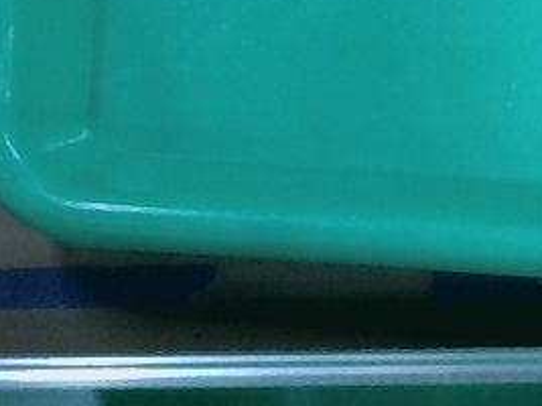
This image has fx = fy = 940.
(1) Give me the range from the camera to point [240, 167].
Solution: About 22.2 cm.
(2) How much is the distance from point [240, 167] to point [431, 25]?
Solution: Looks like 5.5 cm.
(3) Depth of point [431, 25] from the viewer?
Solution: About 21.9 cm from the camera.
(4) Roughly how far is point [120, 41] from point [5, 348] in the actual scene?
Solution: Estimated: 7.8 cm.
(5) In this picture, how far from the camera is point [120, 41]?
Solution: Somewhere near 22.6 cm.
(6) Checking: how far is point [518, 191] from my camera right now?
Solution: Somewhere near 21.1 cm.
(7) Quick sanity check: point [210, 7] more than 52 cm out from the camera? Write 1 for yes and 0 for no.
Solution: 0
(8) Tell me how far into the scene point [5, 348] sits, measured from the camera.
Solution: 23.1 cm or so.
